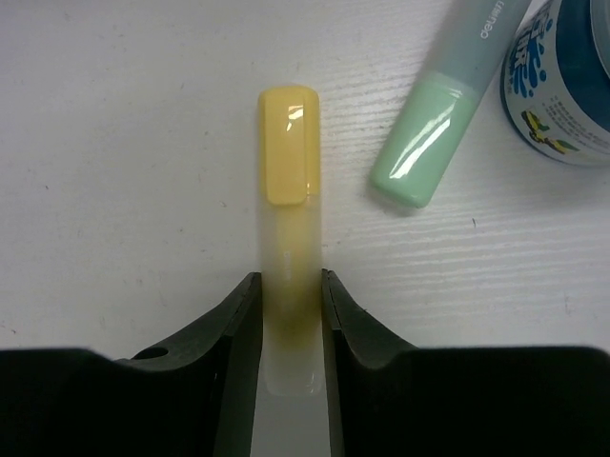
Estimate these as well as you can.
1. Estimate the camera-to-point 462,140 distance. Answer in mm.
Maybe 143 millimetres.
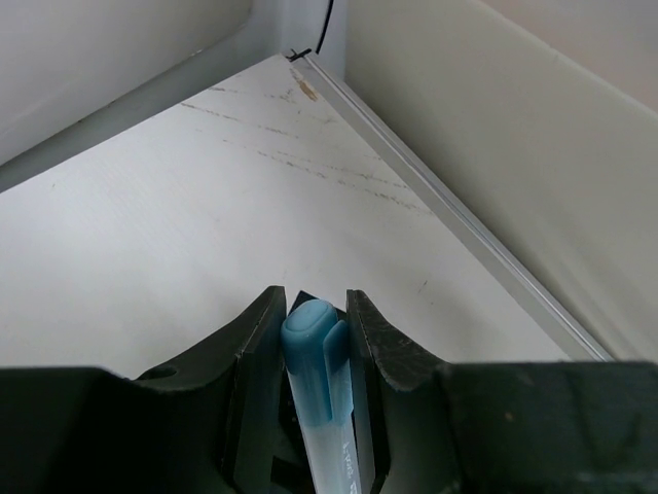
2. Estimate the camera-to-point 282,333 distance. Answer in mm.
Maybe 135 millimetres.
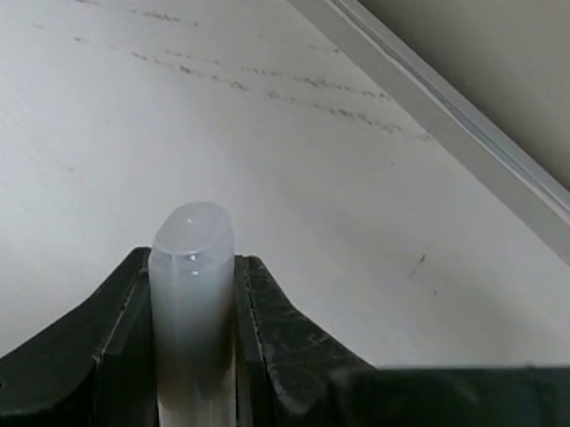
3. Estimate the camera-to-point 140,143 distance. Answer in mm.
Maybe 362 millimetres.
